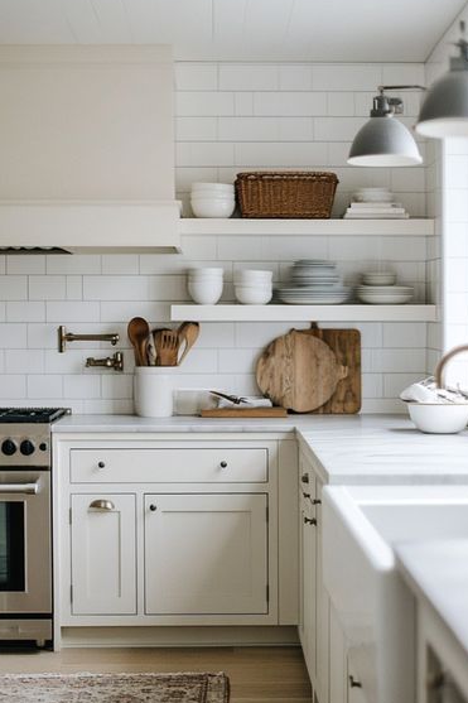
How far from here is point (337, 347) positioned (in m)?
4.56

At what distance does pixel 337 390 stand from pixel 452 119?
2.81 metres

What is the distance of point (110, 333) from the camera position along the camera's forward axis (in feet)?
15.0

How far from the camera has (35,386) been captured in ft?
14.9

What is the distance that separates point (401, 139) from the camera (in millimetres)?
2558

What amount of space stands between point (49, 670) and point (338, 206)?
8.11 feet

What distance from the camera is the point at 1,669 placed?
12.6 ft

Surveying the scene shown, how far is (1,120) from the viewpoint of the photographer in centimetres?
417

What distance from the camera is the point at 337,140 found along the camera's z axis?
4547mm

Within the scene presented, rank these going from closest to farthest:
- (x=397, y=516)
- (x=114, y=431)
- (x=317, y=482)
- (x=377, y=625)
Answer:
(x=377, y=625)
(x=397, y=516)
(x=317, y=482)
(x=114, y=431)

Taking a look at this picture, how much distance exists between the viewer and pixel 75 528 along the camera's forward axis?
159 inches

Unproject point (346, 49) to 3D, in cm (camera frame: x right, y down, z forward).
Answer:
(51, -138, 433)

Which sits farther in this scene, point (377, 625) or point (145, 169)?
point (145, 169)

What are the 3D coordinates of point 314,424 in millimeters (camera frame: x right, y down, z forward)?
(352, 319, 4112)

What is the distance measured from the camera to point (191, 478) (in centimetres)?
404

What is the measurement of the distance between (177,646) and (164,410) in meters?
1.05

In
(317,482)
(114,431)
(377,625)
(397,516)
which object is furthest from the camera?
(114,431)

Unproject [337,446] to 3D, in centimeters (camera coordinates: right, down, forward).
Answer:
(38, 35, 345)

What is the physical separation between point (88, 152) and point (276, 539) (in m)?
1.88

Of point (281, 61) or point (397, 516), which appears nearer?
point (397, 516)

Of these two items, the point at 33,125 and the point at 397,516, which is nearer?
the point at 397,516

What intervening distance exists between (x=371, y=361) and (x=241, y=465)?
0.96 metres

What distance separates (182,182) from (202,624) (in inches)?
80.8
